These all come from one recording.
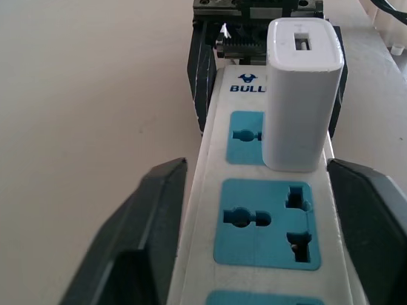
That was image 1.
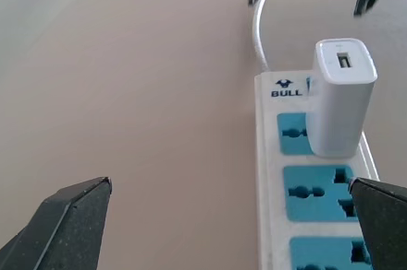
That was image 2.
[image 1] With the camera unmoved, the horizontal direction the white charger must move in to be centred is left.
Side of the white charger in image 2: right.
